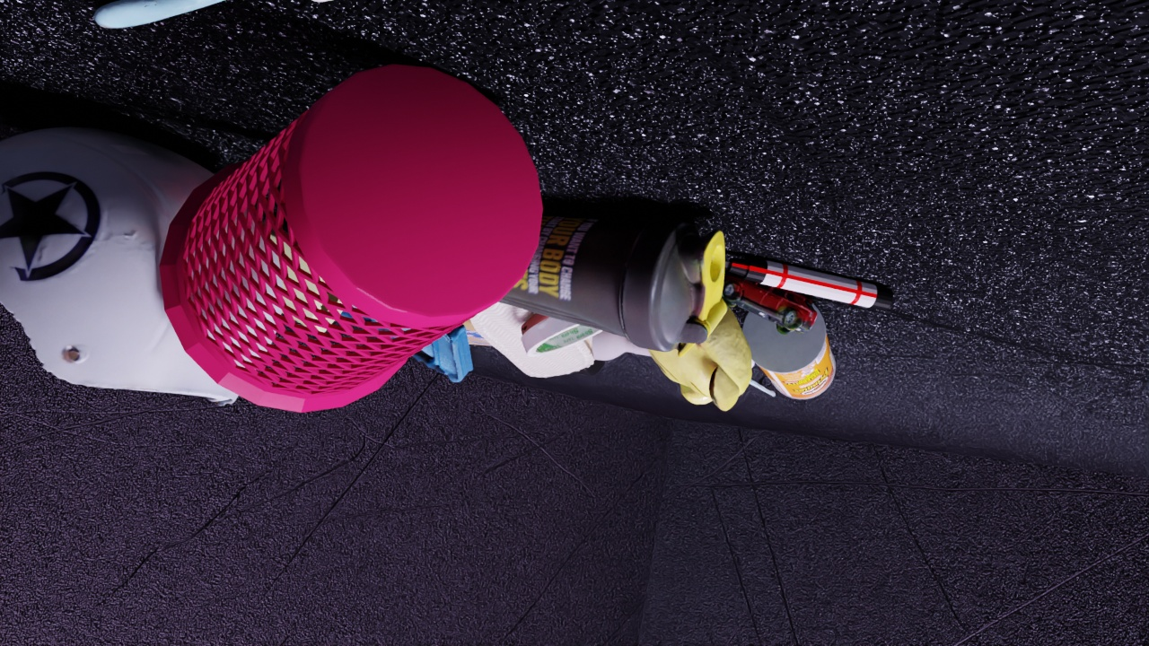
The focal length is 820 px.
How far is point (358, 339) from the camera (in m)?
0.84
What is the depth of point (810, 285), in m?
0.65
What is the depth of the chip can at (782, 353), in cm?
84.8
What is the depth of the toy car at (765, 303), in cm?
72.3
